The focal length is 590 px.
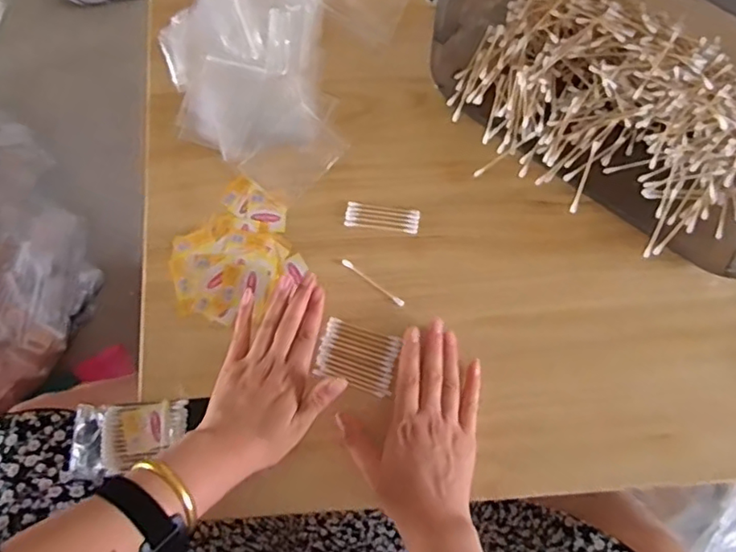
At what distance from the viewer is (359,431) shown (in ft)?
1.72

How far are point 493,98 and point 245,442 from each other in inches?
15.80

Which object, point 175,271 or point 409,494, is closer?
point 409,494

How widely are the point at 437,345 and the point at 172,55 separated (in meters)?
0.41

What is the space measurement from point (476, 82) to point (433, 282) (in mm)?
208

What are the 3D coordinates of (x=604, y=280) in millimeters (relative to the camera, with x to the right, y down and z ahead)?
(226, 5, 554)

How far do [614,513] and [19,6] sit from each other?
1.43 metres

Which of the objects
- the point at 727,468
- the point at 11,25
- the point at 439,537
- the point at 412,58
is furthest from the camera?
the point at 11,25

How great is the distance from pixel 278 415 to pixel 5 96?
3.712 feet

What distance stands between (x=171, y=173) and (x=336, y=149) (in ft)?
0.56

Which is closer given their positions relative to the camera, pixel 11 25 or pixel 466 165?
pixel 466 165

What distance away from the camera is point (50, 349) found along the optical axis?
102.8 cm

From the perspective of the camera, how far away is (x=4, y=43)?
124.6 centimetres

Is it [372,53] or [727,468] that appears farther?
[372,53]

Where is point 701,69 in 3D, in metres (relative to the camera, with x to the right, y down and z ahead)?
(0.317, -0.196, 0.546)

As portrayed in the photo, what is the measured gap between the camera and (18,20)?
1.25 meters

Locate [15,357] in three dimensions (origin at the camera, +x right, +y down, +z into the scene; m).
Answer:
(-0.602, 0.139, 1.023)

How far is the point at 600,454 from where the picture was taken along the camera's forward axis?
544 mm

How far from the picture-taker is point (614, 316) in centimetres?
54.9

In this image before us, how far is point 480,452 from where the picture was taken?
54.5 centimetres

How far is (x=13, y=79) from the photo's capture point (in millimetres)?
1255

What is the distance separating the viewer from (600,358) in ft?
1.80

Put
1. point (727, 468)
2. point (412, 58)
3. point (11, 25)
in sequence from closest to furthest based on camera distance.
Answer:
point (727, 468), point (412, 58), point (11, 25)
